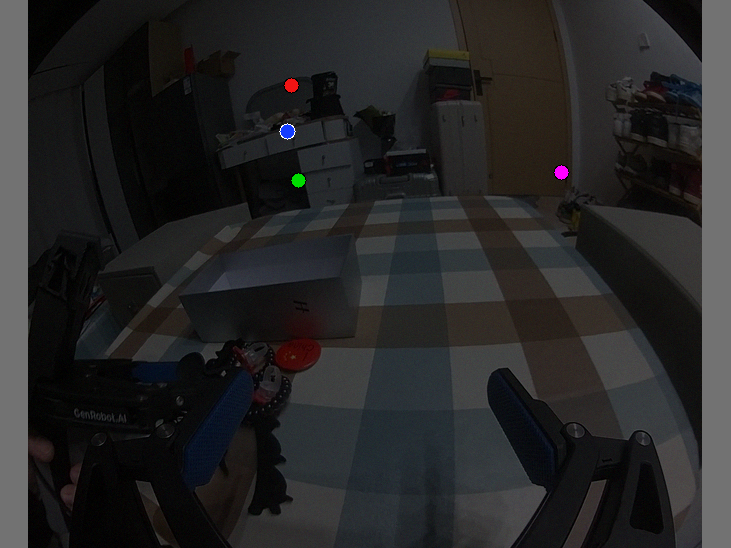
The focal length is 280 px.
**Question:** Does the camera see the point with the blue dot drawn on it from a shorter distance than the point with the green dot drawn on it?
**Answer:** yes

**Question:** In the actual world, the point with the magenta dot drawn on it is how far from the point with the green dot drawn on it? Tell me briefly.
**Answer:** Looks like 2.15 metres.

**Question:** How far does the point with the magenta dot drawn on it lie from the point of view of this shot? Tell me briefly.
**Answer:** Roughly 1.81 metres from the viewpoint.

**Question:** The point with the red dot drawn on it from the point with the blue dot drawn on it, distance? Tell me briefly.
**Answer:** 0.57 metres or so.

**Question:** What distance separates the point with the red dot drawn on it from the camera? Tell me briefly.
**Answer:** About 1.73 metres.

